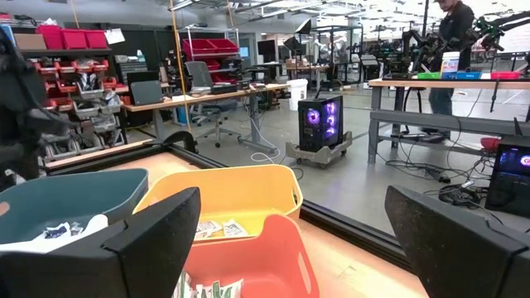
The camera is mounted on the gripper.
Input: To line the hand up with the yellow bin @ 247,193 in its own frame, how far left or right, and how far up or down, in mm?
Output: Left by 41 millimeters, then down by 167 millimeters.
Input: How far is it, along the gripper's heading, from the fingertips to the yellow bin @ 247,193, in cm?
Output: 29.5 centimeters.
